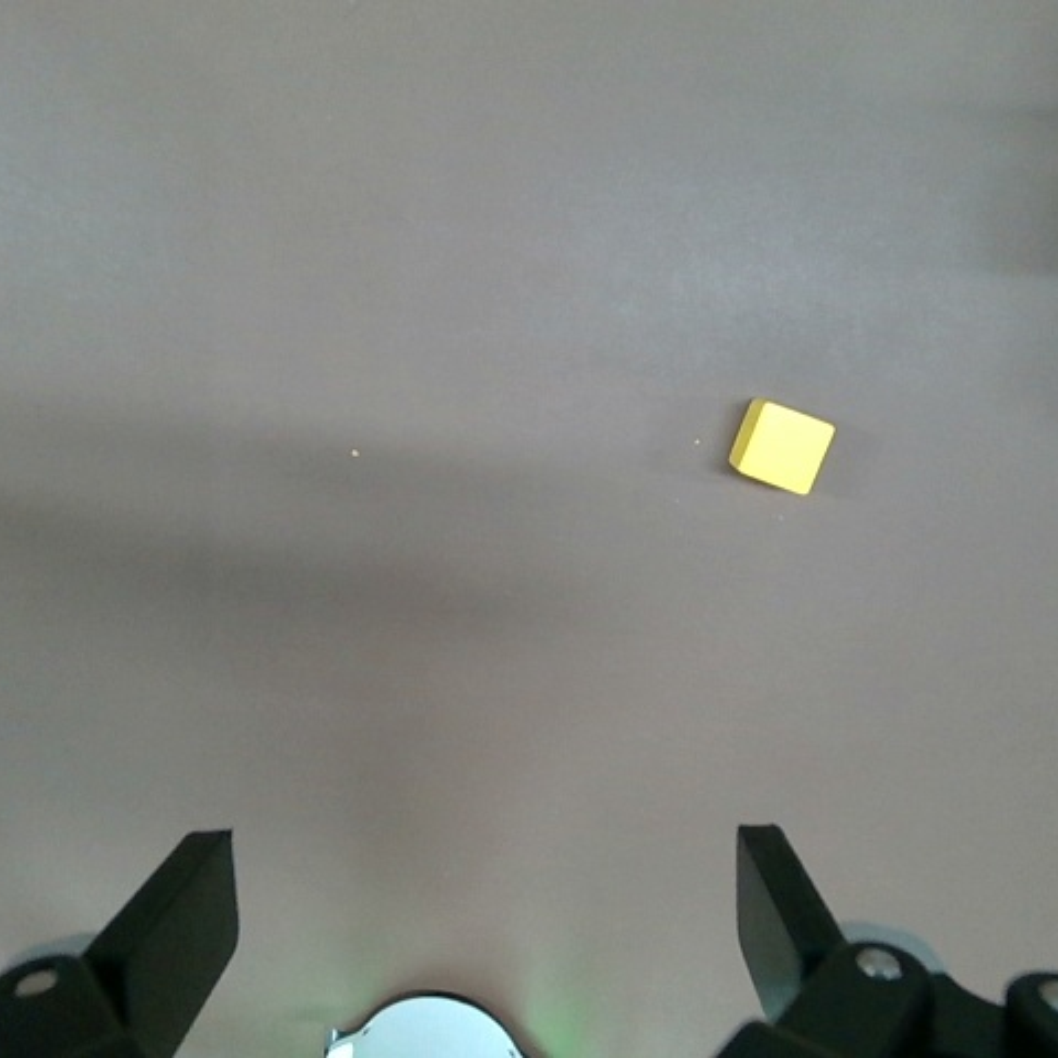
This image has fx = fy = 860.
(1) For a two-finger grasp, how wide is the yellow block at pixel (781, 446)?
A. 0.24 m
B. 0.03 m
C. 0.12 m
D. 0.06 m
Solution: D
